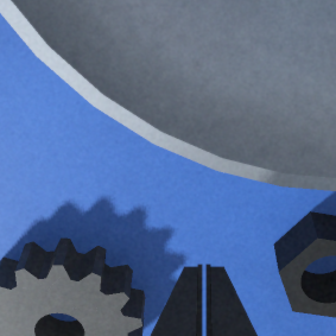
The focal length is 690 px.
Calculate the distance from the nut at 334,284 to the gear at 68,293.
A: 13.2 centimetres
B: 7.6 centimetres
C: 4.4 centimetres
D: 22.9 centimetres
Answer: B
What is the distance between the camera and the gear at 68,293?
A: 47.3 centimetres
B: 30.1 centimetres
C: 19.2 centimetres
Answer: C
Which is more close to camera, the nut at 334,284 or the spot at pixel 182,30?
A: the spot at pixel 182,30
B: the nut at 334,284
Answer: A
